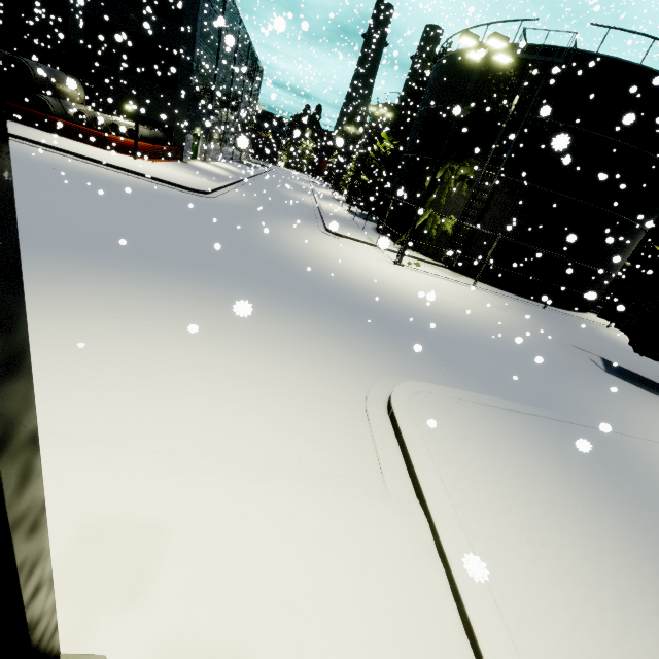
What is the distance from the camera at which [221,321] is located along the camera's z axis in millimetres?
7129

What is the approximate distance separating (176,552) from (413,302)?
11.5 meters

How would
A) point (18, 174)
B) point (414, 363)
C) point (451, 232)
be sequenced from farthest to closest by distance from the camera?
1. point (451, 232)
2. point (18, 174)
3. point (414, 363)

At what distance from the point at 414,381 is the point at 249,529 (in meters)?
4.81

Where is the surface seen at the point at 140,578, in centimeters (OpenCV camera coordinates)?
(-158, 208, 275)

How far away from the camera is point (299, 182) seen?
5531 centimetres

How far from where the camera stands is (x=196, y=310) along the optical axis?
7.22m

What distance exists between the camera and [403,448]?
5.09 m

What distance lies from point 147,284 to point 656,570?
1001cm

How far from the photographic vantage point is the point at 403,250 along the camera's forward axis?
17.9 m

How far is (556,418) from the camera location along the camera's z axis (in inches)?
285

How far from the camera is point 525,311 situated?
18.0 metres

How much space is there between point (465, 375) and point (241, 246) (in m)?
9.07

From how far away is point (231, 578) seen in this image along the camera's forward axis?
9.67 feet

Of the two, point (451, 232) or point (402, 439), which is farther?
point (451, 232)

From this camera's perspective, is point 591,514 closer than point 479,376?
Yes

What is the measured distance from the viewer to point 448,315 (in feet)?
42.1

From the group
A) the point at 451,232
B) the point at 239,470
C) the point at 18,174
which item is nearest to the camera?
the point at 239,470

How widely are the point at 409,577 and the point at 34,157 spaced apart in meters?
21.2

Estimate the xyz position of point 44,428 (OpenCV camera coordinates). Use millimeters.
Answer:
(-3255, 1136, 3768)

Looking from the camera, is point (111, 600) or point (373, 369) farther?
point (373, 369)

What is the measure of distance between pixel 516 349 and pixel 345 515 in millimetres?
10259

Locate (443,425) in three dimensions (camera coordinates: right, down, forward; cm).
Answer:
(198, 167, 573)
